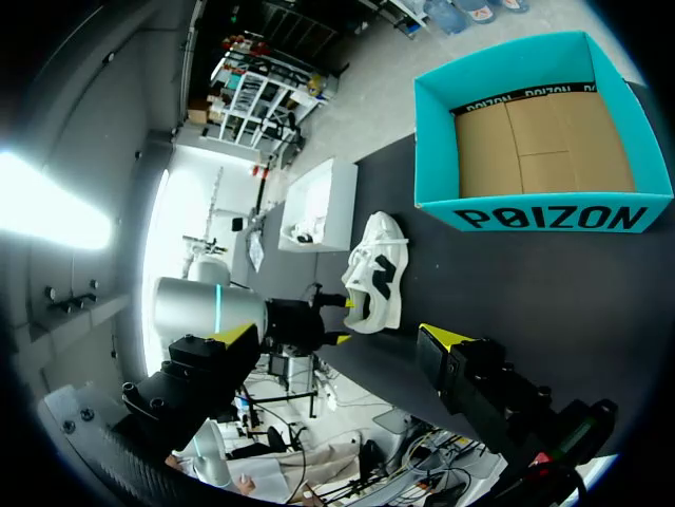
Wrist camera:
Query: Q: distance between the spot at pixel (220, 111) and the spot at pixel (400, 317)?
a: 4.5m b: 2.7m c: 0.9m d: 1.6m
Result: a
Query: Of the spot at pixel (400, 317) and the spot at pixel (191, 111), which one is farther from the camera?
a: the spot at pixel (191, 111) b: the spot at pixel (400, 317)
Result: a
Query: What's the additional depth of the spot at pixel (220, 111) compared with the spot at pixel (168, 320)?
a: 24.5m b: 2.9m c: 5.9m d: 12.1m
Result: b
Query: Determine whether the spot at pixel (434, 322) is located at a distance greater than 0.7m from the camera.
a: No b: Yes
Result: a
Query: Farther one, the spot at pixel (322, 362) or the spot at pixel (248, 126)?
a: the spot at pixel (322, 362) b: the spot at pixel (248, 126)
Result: b
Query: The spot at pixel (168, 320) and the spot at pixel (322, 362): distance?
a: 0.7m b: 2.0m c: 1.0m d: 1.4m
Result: b
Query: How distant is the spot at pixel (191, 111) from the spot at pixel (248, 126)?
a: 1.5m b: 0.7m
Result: a
